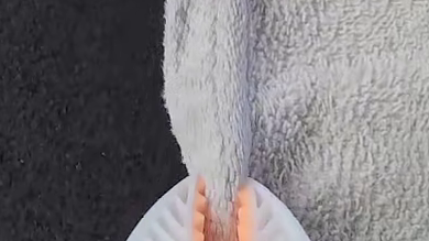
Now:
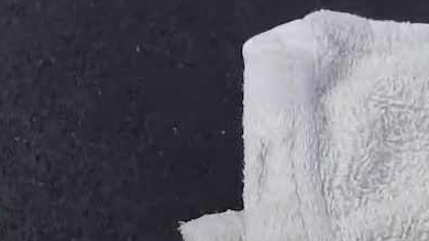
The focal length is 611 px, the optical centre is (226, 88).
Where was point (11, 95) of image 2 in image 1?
out of view
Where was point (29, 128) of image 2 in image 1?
out of view
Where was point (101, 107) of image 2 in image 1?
out of view
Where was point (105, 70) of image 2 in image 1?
out of view
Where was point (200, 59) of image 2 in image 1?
out of view
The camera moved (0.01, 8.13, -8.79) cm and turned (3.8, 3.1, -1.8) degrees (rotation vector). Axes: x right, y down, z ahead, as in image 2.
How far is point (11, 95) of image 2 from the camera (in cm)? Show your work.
Match in image 1: out of view, so can't triangulate
Depth ≈ 17.3 cm
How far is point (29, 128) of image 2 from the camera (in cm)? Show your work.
Match in image 1: out of view, so can't triangulate
Depth ≈ 16.9 cm
